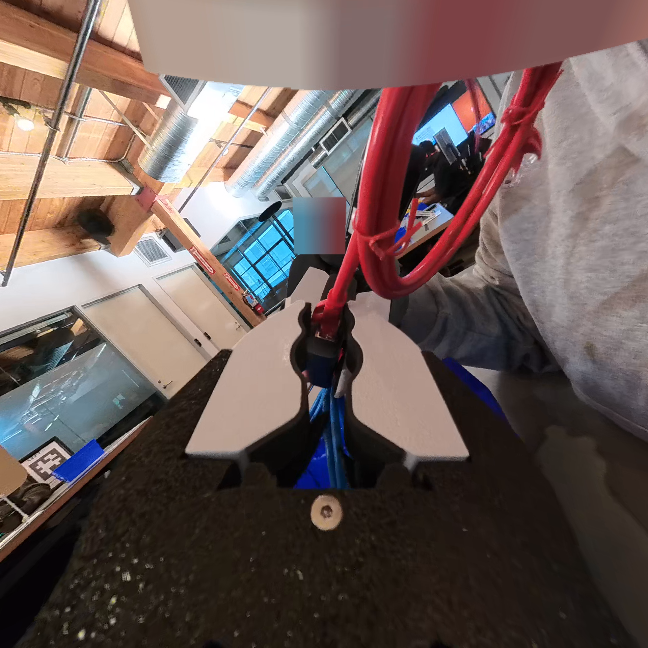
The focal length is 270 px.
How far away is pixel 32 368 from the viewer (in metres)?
2.993

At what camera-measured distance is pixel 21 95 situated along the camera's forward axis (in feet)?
7.206

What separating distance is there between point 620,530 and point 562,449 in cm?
7.0

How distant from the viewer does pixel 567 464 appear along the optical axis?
238mm

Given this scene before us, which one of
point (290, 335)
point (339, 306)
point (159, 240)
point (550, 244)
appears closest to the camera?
point (290, 335)

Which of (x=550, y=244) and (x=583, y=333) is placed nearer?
(x=583, y=333)

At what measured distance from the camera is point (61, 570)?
1.161 m

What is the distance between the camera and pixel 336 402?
16.4 cm

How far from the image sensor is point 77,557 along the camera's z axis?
0.155ft

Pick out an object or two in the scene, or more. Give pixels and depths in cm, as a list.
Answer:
- red ethernet plug (327, 315): 13.1 cm
- black switch (321, 350): 14.0 cm

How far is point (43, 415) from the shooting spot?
2876 mm

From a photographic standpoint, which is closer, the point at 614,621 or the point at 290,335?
the point at 614,621

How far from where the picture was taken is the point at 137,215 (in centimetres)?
376.5

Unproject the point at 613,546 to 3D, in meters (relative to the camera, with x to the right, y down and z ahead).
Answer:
(0.195, 0.150, 0.183)

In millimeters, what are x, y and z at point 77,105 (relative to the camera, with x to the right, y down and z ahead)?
(-2259, -2008, 2494)

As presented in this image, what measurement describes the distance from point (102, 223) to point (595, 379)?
5.057 metres

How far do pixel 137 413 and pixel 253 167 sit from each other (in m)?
4.235

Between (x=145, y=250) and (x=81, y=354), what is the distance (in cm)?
207.8
